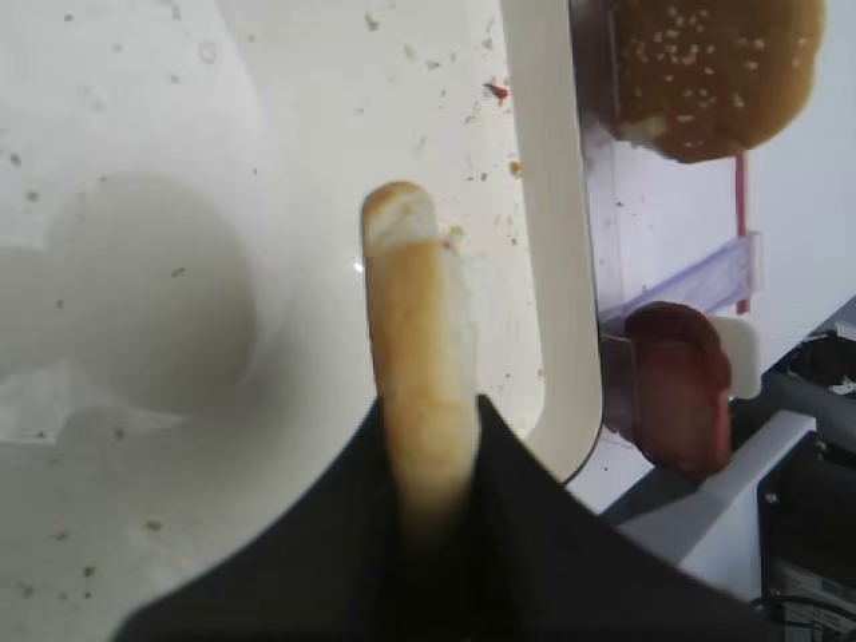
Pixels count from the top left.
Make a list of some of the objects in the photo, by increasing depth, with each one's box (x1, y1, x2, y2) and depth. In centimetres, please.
white tray: [0, 0, 601, 642]; 17.7 cm
sesame burger bun: [602, 0, 825, 163]; 22.1 cm
clear plastic piece: [601, 233, 760, 328]; 38.6 cm

